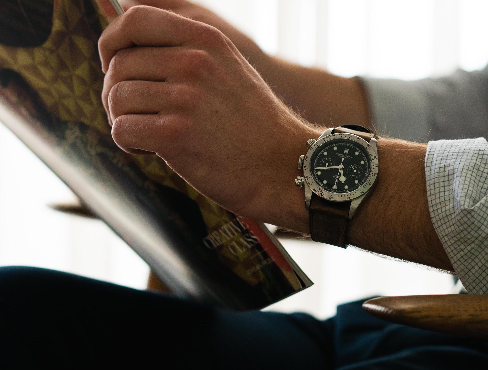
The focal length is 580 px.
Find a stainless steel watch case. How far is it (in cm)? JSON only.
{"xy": [345, 196], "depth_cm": 31.6}
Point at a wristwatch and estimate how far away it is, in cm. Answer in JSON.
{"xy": [337, 179], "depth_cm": 32.2}
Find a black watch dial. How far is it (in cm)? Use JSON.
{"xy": [340, 165], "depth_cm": 32.4}
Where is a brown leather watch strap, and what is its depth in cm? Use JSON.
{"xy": [330, 210], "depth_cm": 31.5}
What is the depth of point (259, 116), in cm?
32.1
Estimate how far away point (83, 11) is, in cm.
32.7
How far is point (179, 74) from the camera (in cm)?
30.2
